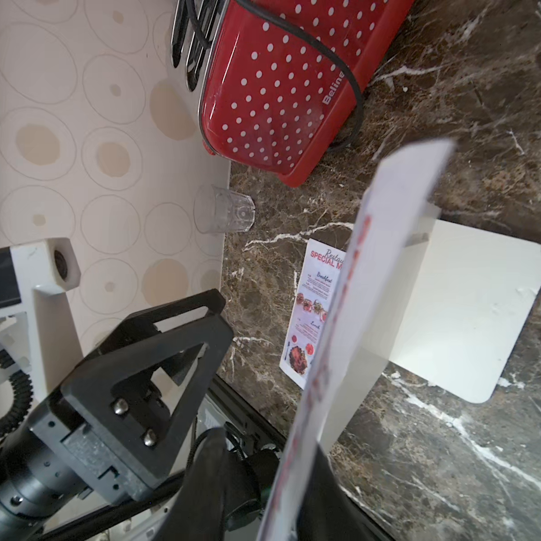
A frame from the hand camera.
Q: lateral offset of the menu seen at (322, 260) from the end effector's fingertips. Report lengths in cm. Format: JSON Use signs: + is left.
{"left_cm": -8.7}
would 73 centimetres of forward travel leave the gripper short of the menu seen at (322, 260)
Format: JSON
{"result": false}
